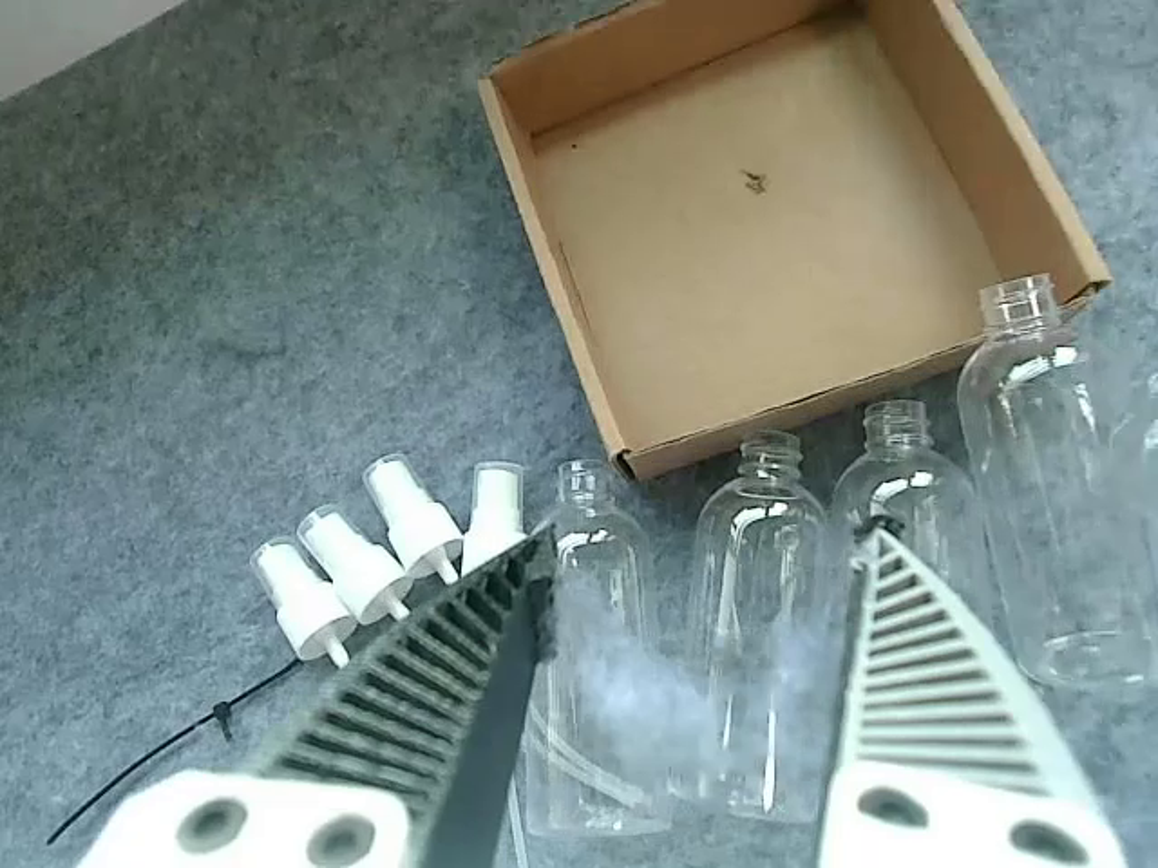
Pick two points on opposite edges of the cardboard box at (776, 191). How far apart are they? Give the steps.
Actual size ≈ 15.3 cm
Endpoints: (544, 278), (1014, 104)
Apparent size = √((1014 - 544)² + (278 - 104)²) = 501 px
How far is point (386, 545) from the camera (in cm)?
29.7
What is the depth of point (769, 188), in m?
0.302
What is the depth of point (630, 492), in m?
0.284
